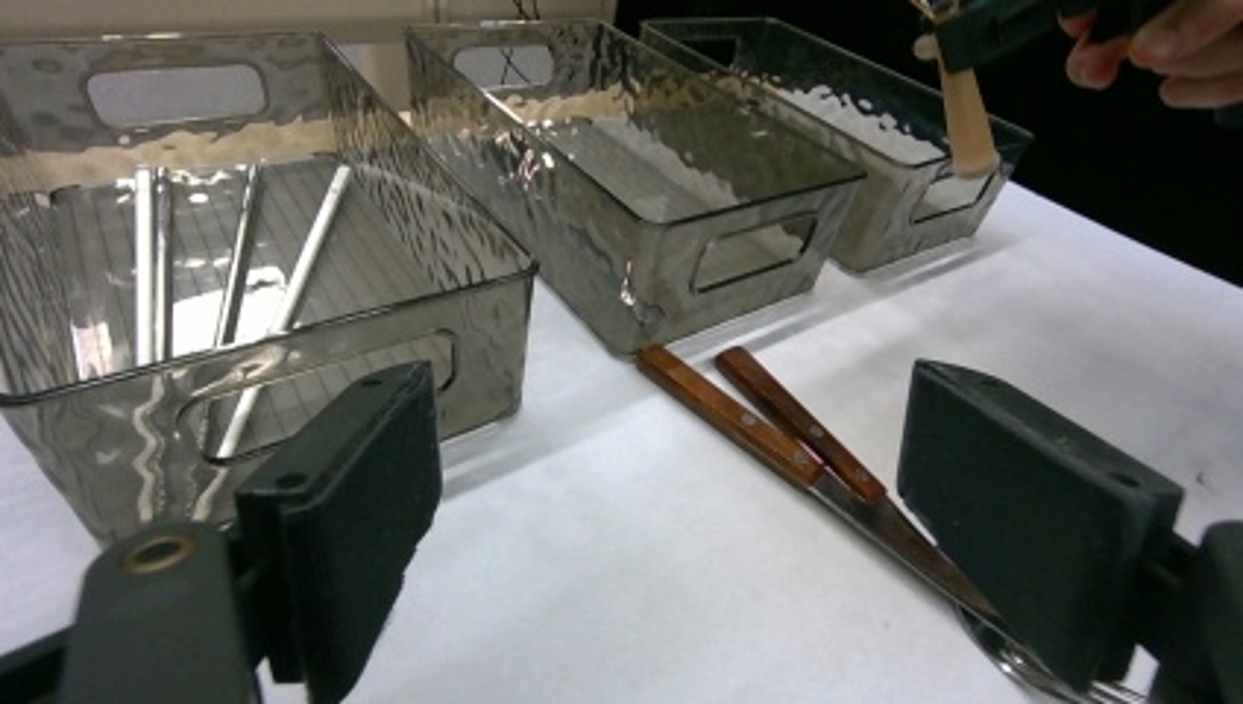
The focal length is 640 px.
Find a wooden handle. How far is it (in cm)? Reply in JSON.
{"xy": [740, 365], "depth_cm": 30.6}
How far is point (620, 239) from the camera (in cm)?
27.5
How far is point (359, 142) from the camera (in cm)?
36.1
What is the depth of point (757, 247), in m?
0.372
